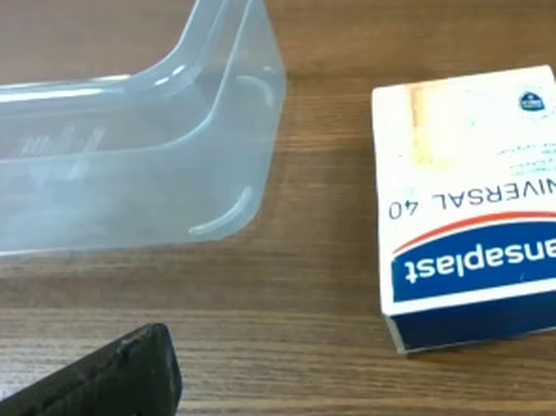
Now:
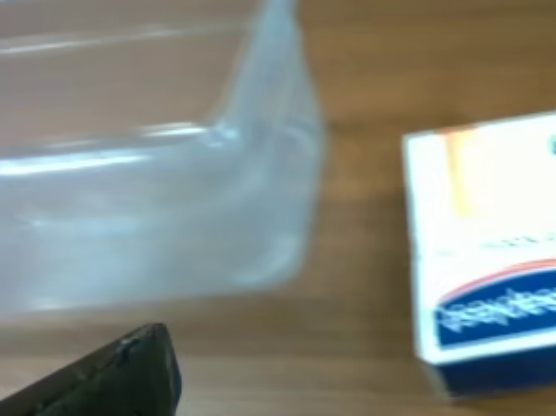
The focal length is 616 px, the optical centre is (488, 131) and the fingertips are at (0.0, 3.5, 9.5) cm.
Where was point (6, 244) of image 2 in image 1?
out of view
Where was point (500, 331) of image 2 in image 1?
[458, 283]
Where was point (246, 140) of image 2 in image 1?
[201, 86]
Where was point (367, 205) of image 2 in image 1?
[330, 156]
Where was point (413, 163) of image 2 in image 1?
[375, 114]
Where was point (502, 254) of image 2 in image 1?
[464, 207]
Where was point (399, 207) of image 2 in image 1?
[364, 158]
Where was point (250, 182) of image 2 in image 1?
[204, 129]
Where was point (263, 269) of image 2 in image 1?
[218, 219]
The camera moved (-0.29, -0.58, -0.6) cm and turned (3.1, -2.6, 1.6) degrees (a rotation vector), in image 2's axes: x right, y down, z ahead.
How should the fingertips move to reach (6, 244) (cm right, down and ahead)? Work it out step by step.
In image 1: out of view, so can't triangulate
Depth ≈ 24.8 cm
Right of the camera ≈ -19.7 cm
Down from the camera ≈ 4.6 cm
From the fingertips = (right, down, depth) - fingertips = (-19.7, 4.6, 24.8) - (0.0, 3.5, 9.5) = (-19.7, 1.1, 15.3) cm
Between the fingers? no
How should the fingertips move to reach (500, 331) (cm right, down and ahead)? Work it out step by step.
In image 1: (458, 283)
Lens distortion: small
Corrected for the turn = (458, 283) rotated by (-3.1, 2.6, -1.6) degrees = (491, 319)
Shift in y = 319 - 331 = -12 px
Pixels from centre = 319 - 131 = 188 px
Depth = (focal length · move down - pixels from centre · move ahead) / shift = (616 · (-0.58) - 188 · (-0.6)) / (-12) = (-357.28 - (-112.8)) / (-12) = -244.48 / (-12) = 20.4 cm
Right of the camera = (x - centre x) · depth / focal length = (500 - 488) · 20.4 / 616 = 0.4 cm
Down from the camera = (y - centre y) · depth / focal length = (331 - 131) · 20.4 / 616 = 6.6 cm
From the fingertips = (right, down, depth) - fingertips = (0.4, 6.6, 20.4) - (0.0, 3.5, 9.5) = (0.4, 3.1, 10.9) cm
Between the fingers? no
